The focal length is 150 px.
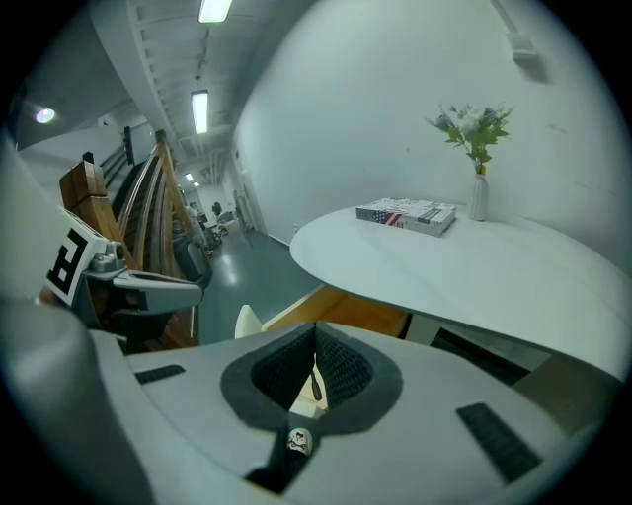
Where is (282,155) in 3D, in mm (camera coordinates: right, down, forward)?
(-314, -908, 1263)

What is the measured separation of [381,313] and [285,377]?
39.8 cm

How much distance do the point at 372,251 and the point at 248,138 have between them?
2.49 m

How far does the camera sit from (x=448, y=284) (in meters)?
0.16

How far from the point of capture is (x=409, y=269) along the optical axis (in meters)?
0.20

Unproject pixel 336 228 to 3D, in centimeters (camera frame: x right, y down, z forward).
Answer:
(5.9, -6.4, 42.3)

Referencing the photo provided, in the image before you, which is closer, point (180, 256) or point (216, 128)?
point (180, 256)

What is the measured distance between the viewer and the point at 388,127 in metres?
0.50

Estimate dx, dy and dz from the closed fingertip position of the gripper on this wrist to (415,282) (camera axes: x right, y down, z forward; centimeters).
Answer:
(14.4, -0.9, 7.4)

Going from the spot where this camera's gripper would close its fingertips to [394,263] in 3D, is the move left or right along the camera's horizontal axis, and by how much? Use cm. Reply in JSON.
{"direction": "right", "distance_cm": 13.6}

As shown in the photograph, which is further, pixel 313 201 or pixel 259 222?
pixel 259 222

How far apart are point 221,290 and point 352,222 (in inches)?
68.35

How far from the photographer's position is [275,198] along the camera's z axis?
71.89 inches

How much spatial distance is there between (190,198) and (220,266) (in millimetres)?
2788

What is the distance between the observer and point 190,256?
1457 millimetres

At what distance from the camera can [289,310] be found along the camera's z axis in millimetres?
350

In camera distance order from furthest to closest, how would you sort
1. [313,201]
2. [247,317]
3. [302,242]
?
[313,201] > [302,242] > [247,317]

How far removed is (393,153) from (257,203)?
2.55m

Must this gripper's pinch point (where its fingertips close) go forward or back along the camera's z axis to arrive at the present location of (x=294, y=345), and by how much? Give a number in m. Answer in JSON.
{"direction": "back", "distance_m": 0.029}

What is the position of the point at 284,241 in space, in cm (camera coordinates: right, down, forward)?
(-45.6, -13.6, 216.0)

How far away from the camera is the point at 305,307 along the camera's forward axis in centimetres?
37.5

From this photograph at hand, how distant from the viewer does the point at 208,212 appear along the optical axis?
11.564 ft

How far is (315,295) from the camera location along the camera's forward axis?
388 mm

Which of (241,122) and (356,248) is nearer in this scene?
(356,248)

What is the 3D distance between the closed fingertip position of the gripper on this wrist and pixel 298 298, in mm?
1230

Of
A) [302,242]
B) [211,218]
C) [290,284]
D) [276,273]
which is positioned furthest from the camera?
[211,218]

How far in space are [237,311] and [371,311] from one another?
1.27 meters
